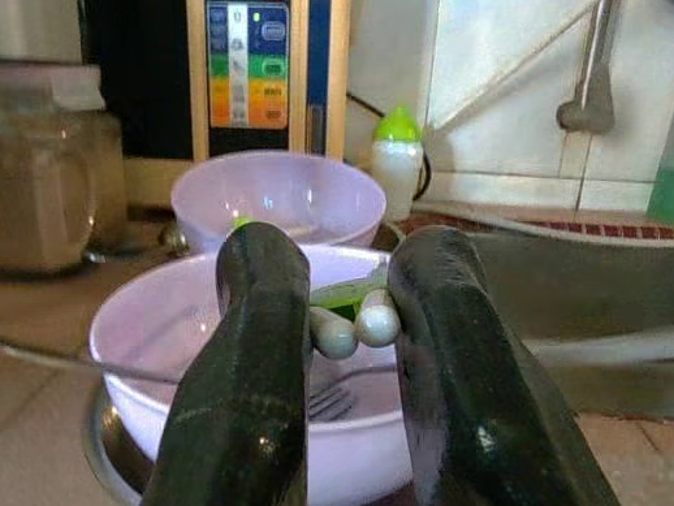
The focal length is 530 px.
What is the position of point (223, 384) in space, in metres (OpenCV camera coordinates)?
(-0.014, 0.016, 0.062)

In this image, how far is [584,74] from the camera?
57.3cm

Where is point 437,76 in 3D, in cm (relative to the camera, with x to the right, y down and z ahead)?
(11.4, -20.3, 59.9)

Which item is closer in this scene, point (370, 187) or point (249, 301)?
point (249, 301)

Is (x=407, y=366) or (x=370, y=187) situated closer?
(x=407, y=366)

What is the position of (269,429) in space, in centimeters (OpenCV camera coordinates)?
(-0.8, 2.0, 5.8)

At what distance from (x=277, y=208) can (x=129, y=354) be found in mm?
222

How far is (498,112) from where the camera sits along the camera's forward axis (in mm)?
612

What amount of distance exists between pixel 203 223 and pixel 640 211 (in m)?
0.547

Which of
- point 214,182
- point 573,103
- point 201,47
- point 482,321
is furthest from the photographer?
point 573,103

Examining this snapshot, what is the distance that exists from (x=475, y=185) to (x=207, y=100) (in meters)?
0.343

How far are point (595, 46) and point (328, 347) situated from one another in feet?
1.939

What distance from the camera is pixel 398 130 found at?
20.38 inches

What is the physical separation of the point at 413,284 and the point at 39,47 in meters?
0.352

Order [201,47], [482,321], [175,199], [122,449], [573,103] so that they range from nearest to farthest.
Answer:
[482,321] → [122,449] → [175,199] → [201,47] → [573,103]

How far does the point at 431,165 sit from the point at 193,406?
0.597 metres

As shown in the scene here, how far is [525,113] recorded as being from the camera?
0.612 metres

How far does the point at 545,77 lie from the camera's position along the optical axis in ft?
1.964

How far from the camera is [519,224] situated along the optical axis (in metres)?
0.565

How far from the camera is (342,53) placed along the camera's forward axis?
1.452 ft

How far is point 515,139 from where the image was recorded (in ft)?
2.041

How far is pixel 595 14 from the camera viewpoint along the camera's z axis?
55.7cm

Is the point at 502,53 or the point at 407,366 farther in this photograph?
the point at 502,53
